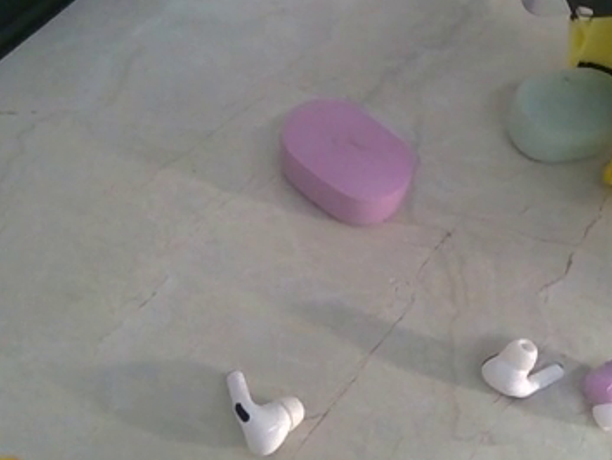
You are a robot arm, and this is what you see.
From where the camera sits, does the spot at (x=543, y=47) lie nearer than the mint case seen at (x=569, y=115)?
no

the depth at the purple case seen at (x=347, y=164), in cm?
27.6 centimetres

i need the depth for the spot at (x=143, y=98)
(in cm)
32.2 centimetres

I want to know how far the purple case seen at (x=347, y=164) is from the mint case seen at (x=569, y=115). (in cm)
11.4 centimetres

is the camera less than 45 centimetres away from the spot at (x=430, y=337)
yes

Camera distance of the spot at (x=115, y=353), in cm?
25.4 centimetres

